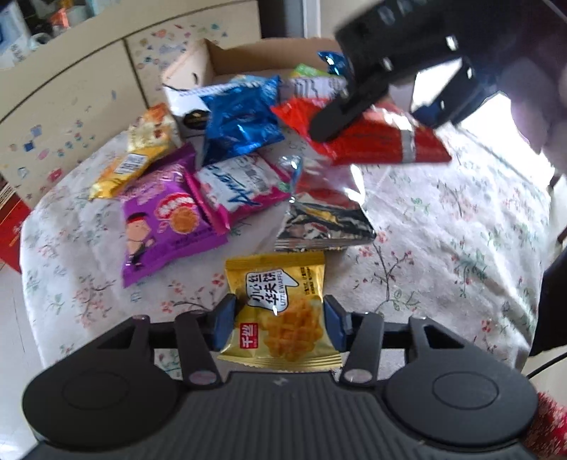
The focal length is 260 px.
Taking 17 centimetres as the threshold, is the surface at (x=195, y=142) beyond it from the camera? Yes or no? yes
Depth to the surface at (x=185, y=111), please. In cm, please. 26.9 centimetres
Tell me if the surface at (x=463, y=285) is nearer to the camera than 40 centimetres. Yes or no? yes
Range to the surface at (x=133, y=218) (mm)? 194 millimetres
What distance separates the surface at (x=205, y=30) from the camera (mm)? 341 millimetres
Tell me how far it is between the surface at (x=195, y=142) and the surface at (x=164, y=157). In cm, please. 8.1 centimetres
